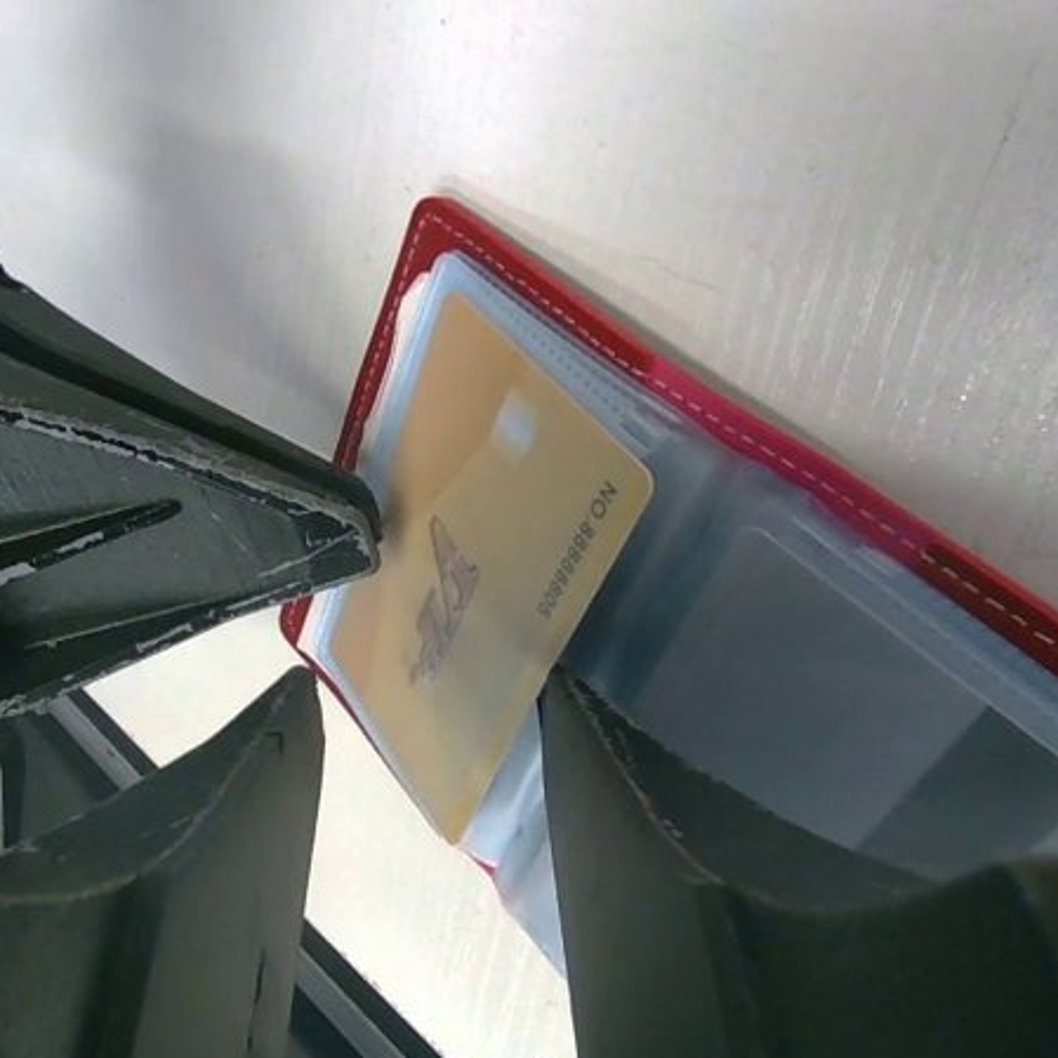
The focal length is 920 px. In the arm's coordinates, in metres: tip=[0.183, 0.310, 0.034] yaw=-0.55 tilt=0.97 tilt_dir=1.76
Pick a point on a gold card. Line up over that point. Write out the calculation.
Gold card: pixel (519, 500)
Going straight down, the gripper lands at: (505, 661)
Error right in the picture ≈ 0.002 m
Error up in the picture ≈ 0.028 m
Picture right, in the arm's axes = (cos(yaw), sin(yaw)) = (cos(-0.55), sin(-0.55)) = (0.853, -0.523)
Picture up, in the arm's axes = (-sin(yaw), cos(yaw)) = (0.523, 0.853)
Move = error right × picture right + error up × picture up = 0.002 × (0.853, -0.523) + 0.028 × (0.523, 0.853) = (0.016, 0.023) m
Goal = tip + move = (0.183, 0.310) + (0.016, 0.023) = (0.199, 0.333) m
Distance to move = √(0.016² + 0.023²) = 0.028 m
Lined up to begin with (within 0.02 m)? 0.028 ≥ 0.02, so no
